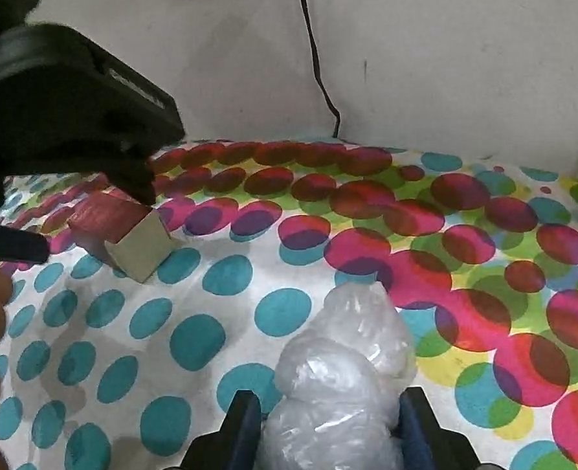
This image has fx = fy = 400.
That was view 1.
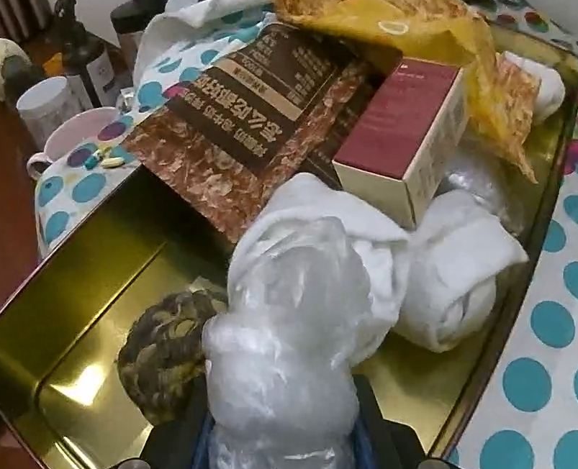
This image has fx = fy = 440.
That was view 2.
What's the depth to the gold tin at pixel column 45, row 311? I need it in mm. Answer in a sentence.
Looking through the camera, the gold tin at pixel column 45, row 311 is about 190 mm away.

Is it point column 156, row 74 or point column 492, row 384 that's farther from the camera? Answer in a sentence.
In this photo, of point column 156, row 74 and point column 492, row 384, the more distant one is point column 156, row 74.

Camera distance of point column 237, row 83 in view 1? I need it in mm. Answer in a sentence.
Looking through the camera, point column 237, row 83 in view 1 is about 246 mm away.

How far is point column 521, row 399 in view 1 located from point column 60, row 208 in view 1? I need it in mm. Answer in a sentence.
Taking depth into account, point column 521, row 399 in view 1 and point column 60, row 208 in view 1 are 310 mm apart.

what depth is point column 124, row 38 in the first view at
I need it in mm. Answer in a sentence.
As far as I can tell, point column 124, row 38 in the first view is 251 mm from the camera.

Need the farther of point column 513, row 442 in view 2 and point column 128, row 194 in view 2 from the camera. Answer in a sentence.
Between point column 513, row 442 in view 2 and point column 128, row 194 in view 2, the one lying at greater depth is point column 128, row 194 in view 2.

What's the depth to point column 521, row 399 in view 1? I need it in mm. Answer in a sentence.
The camera depth at point column 521, row 399 in view 1 is 105 mm.

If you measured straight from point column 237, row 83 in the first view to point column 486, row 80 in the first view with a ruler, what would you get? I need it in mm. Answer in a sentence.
Measured point to point, point column 237, row 83 in the first view and point column 486, row 80 in the first view are 150 mm apart.

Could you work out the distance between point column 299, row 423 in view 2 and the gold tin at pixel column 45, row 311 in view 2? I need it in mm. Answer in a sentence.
Between point column 299, row 423 in view 2 and the gold tin at pixel column 45, row 311 in view 2, the distance is 159 mm.

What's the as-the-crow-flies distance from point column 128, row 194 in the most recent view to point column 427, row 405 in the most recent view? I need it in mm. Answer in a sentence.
The distance from point column 128, row 194 in the most recent view to point column 427, row 405 in the most recent view is 172 mm.

